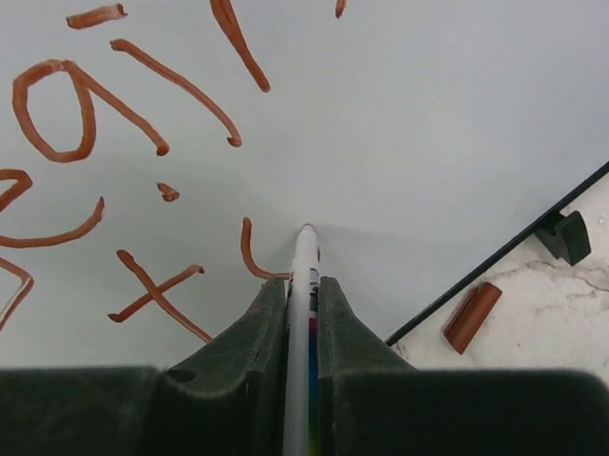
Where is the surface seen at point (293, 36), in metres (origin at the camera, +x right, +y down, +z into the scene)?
(-0.003, -0.063, 0.151)

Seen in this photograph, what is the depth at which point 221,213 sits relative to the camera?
0.175 meters

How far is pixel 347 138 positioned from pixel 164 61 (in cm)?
7.0

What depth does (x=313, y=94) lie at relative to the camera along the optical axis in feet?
0.532

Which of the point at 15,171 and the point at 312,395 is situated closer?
the point at 312,395

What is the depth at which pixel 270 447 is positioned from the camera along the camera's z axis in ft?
0.310

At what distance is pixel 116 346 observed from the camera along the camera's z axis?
0.190 metres

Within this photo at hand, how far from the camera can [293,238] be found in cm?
19.1

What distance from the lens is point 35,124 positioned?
141 mm

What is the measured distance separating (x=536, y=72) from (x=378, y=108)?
7.3 cm

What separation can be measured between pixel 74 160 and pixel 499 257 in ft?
0.648

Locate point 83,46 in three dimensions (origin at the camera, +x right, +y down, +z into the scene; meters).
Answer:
(-0.064, -0.052, 0.135)

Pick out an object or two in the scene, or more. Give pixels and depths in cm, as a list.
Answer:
- board (486, 50): 17.4 cm
- white marker (300, 285): 14.4 cm
- red marker cap (471, 317): 24.7 cm

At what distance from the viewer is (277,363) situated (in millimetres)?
105

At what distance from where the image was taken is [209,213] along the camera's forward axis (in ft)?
0.569

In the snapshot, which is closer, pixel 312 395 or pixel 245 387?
pixel 245 387

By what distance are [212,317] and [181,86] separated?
0.320 feet

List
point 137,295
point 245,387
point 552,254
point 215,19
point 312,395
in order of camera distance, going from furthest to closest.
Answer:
point 552,254
point 137,295
point 215,19
point 312,395
point 245,387
